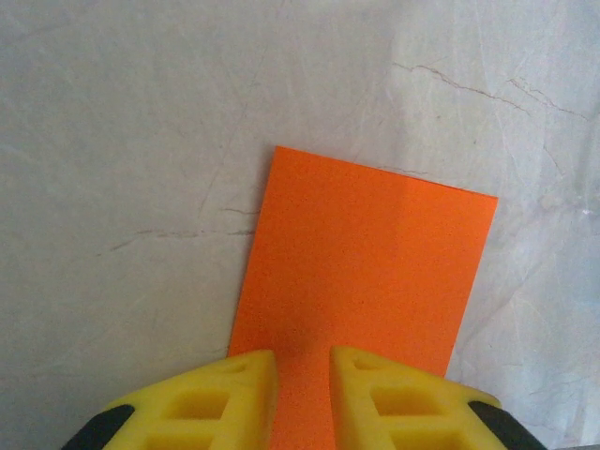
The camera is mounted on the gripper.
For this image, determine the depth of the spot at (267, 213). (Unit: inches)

3.2

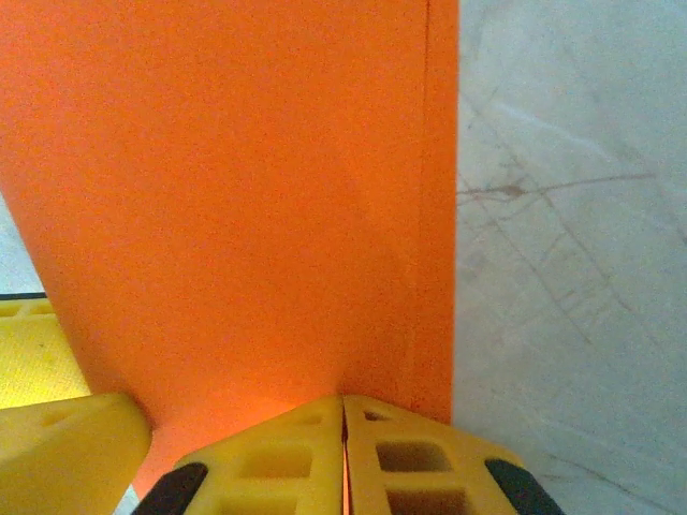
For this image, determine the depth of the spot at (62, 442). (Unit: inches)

3.0

